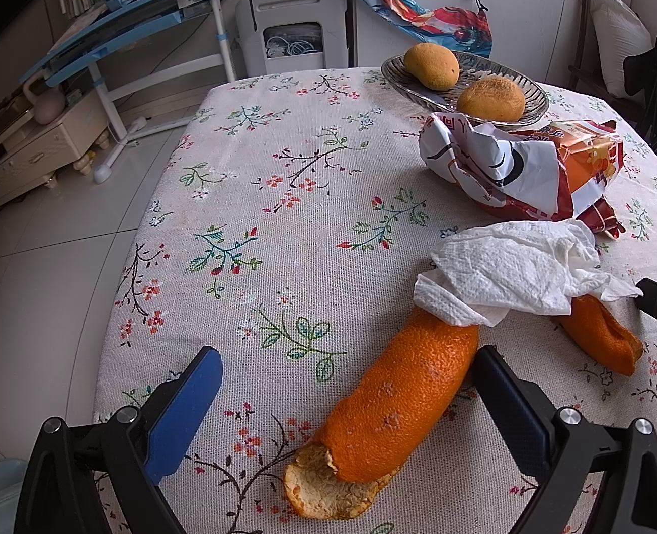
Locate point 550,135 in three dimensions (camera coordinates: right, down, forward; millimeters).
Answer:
(123, -74, 129)

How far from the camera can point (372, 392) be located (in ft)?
0.29

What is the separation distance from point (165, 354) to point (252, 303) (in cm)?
4.6

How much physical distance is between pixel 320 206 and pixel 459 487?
142 millimetres

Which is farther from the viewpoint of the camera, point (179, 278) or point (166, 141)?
point (166, 141)

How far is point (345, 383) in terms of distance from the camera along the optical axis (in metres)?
0.11

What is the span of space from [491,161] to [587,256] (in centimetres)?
6.0

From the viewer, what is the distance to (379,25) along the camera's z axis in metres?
0.78

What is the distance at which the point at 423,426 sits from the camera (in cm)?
8.2

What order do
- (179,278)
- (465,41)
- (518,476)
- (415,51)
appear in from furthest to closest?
(465,41) → (415,51) → (179,278) → (518,476)

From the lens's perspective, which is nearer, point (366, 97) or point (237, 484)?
point (237, 484)

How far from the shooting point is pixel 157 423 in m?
0.07

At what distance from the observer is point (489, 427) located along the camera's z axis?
3.63 inches

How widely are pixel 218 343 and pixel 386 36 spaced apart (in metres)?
1.07

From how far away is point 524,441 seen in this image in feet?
0.20

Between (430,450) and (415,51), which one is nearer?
(430,450)

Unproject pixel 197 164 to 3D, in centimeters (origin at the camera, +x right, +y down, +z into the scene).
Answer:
(-8.7, -6.7, 18.5)

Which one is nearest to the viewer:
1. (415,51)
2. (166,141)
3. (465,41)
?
(415,51)

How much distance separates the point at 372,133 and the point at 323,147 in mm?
36

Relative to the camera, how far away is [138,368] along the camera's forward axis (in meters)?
0.11

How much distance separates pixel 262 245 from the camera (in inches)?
5.73

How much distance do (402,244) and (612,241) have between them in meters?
0.14

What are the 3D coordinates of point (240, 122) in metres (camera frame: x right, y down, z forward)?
(-0.068, -0.109, 0.211)
